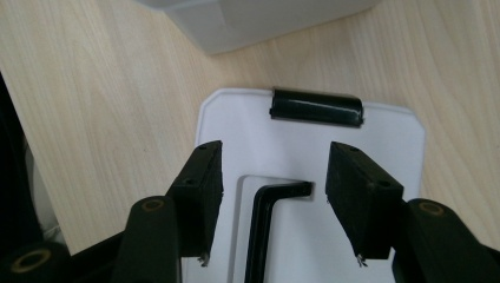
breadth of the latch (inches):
0.8
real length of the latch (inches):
2.7
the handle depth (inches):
7.4
